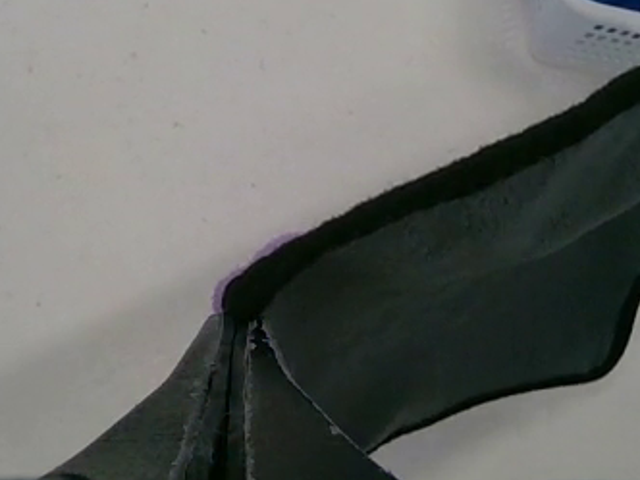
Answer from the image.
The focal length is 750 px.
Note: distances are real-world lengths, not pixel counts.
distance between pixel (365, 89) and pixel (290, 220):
13 cm
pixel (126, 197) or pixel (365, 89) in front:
pixel (126, 197)
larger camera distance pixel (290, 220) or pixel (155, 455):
pixel (290, 220)
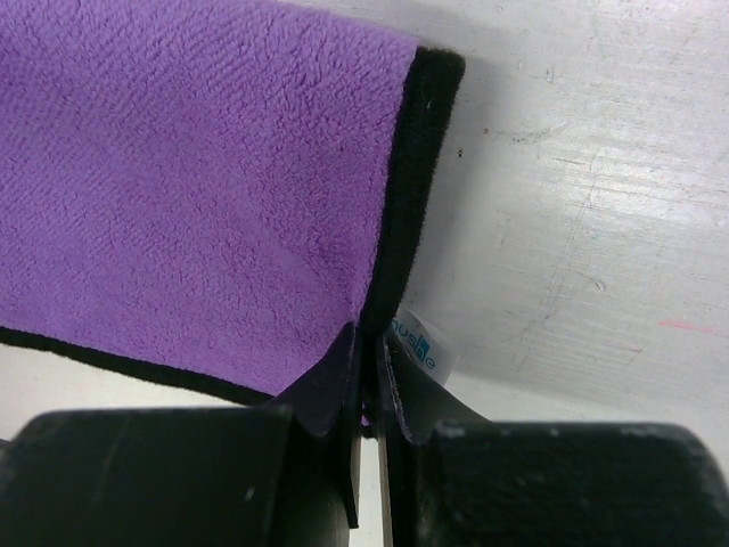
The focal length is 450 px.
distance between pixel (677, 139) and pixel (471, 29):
5 cm
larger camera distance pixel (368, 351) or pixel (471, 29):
pixel (368, 351)
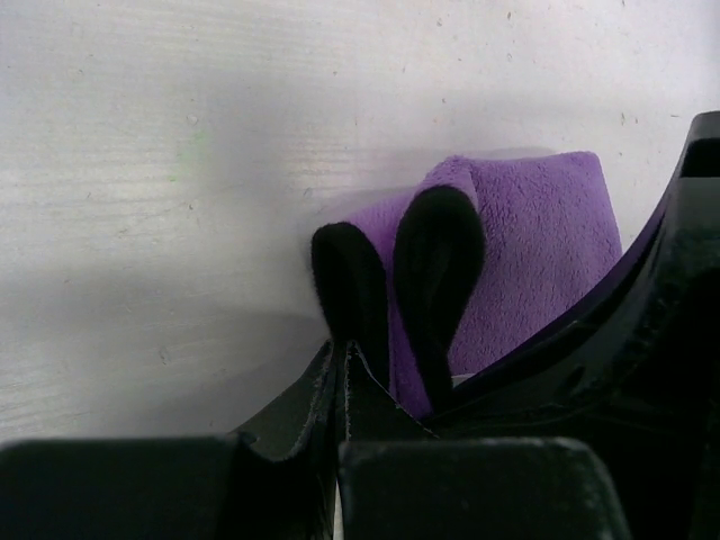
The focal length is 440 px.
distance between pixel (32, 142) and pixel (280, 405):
9 cm
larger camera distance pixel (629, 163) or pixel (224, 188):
pixel (629, 163)
